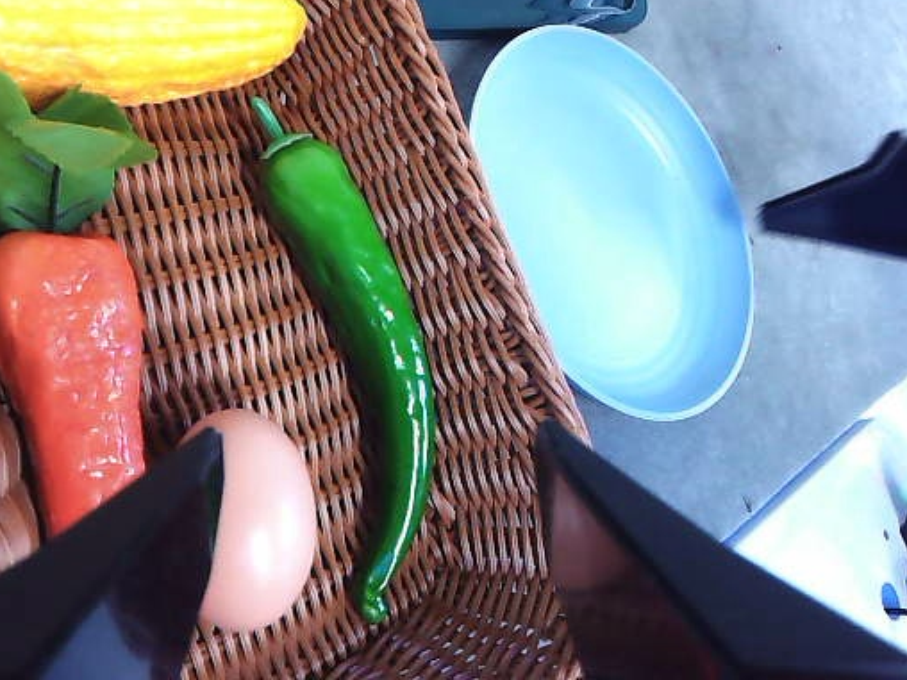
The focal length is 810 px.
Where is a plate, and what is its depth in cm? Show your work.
Location: (615, 199)
Endpoints: (545, 26), (700, 410)
Size in the image = sqrt((700 - 545)**2 + (410 - 26)**2) = 414 px
Physical size ~ 20.7 cm
Distance = focal length * physical size / size in the image = 810 * 20.7 / 414 = 40.5 cm
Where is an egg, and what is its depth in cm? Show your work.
Location: (266, 523)
Endpoints: (246, 411), (262, 625)
Size in the image = sqrt((262 - 246)**2 + (625 - 411)**2) = 215 px
Physical size ~ 5.8 cm
Distance = focal length * physical size / size in the image = 810 * 5.8 / 215 = 21.9 cm
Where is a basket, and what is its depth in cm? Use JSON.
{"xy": [238, 336], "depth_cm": 28.0}
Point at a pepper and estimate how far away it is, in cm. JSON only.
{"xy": [318, 207], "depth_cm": 27.8}
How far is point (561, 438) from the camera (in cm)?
12.0
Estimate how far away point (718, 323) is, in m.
0.442
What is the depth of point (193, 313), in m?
0.273
